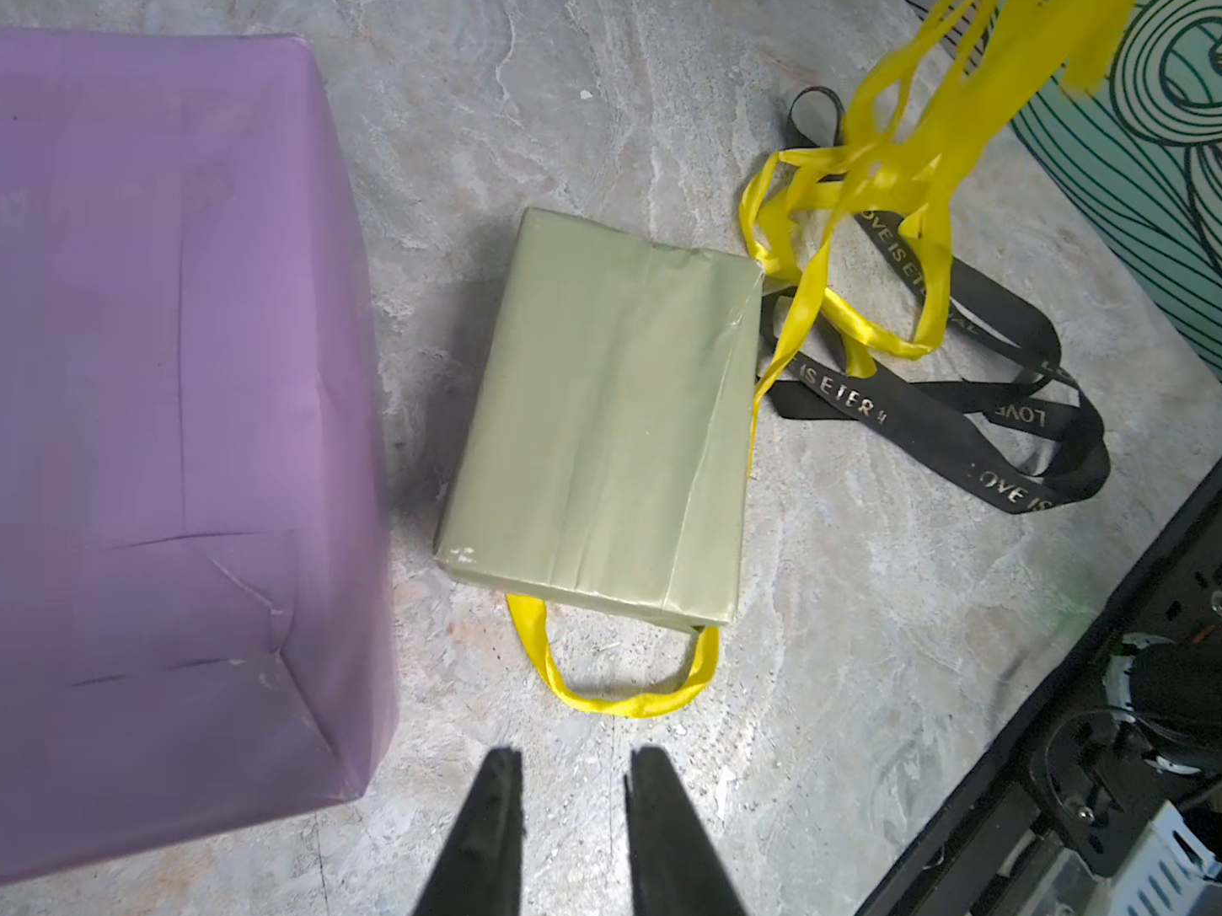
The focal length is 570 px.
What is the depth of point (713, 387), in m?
0.280
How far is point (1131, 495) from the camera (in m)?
0.394
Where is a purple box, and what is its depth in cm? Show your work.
Pixel: (87, 613)
Opposite edges: (85, 33), (85, 861)
Apparent size = 861 - 33 = 828 px
Real size ≈ 23.0 cm
Distance = focal length × real size / apparent size = 570 × 23.0 / 828 = 15.8 cm
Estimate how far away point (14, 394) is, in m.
0.155
